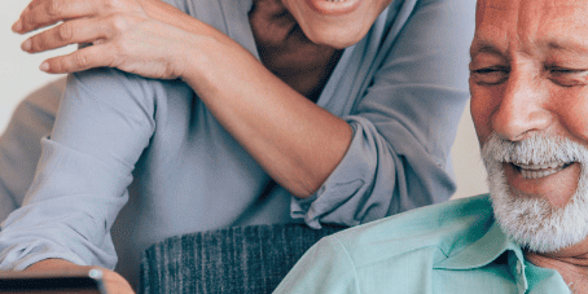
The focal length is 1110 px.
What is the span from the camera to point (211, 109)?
1.49 metres

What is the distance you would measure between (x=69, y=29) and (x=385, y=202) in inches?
20.3

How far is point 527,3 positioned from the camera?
1341mm

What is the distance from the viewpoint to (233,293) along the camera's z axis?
150 centimetres

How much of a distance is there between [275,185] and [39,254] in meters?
0.45

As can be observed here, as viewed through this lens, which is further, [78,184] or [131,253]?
[131,253]

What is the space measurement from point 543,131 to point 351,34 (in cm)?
30

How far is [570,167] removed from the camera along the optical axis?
4.48 ft

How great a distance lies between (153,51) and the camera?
4.69ft

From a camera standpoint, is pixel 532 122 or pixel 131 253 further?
pixel 131 253

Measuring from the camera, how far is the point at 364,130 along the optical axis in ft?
5.17

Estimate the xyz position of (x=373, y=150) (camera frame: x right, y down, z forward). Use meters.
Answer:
(0.11, 0.01, 1.57)

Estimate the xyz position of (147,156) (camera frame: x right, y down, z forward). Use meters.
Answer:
(-0.21, 0.01, 1.58)

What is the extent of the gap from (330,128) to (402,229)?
17 centimetres

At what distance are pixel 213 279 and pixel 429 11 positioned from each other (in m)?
0.53

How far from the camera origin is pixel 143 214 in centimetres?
163

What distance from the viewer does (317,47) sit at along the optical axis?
1.67 meters

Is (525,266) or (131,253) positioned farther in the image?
(131,253)

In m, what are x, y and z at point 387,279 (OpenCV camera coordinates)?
(0.12, 0.17, 1.39)

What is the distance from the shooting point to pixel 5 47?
14.0 feet

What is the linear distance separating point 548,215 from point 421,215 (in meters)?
0.20
